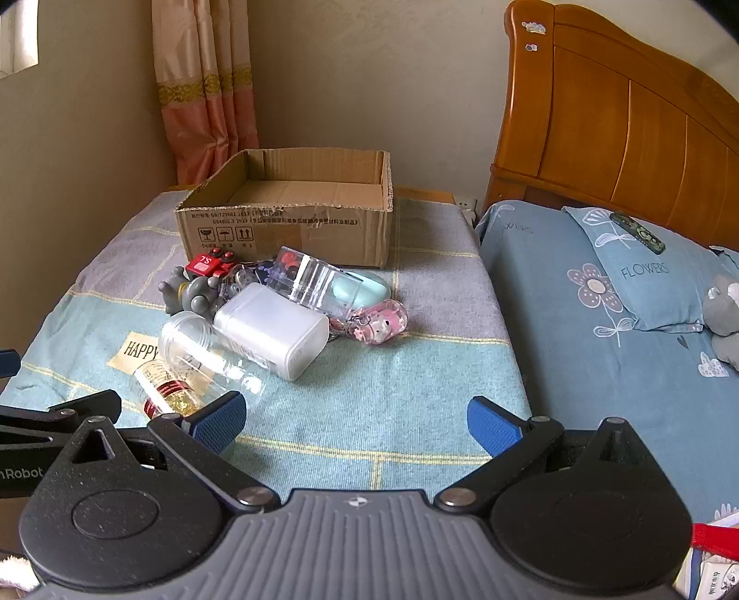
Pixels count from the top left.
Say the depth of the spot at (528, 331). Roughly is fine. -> 514 millimetres
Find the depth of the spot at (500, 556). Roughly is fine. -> 40 millimetres
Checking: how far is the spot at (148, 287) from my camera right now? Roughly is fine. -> 363 millimetres
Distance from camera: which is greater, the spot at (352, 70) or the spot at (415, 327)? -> The spot at (352, 70)
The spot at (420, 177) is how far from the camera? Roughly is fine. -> 1036 millimetres
